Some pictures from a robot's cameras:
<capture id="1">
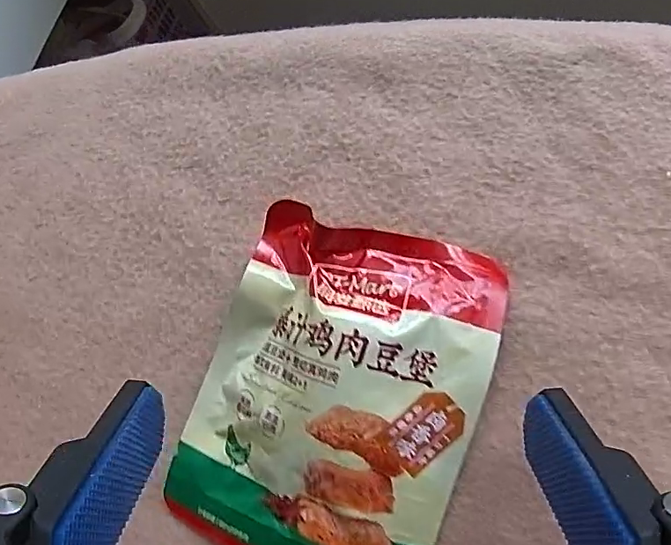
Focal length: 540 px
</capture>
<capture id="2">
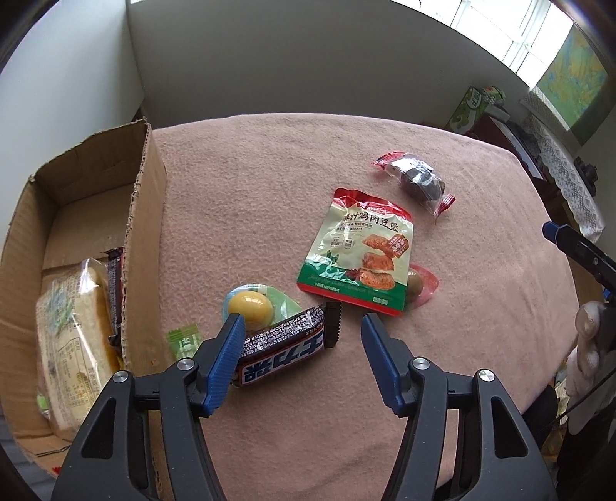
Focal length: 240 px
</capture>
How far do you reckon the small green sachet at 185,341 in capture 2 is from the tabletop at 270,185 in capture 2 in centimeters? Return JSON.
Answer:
{"result_cm": 13.8}
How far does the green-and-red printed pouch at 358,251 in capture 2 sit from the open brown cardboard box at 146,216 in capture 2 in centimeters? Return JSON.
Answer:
{"result_cm": 14.4}
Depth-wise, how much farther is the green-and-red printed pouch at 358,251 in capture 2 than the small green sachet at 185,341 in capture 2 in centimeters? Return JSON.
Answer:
{"result_cm": 3.2}
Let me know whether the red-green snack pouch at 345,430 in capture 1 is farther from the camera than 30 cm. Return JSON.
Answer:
{"result": false}
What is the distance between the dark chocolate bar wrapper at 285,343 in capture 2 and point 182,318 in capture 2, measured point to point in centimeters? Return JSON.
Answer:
{"result_cm": 7.6}
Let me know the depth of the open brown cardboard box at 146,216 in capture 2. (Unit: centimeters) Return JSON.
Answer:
{"result_cm": 12.5}
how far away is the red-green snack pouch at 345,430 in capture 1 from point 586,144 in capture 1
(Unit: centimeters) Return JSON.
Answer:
{"result_cm": 10.2}
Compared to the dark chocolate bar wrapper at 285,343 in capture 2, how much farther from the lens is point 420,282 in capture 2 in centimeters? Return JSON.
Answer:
{"result_cm": 4.4}
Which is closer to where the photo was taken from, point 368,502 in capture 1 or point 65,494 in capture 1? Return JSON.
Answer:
{"result": "point 65,494 in capture 1"}
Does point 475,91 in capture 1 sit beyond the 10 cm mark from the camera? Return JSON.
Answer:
{"result": true}
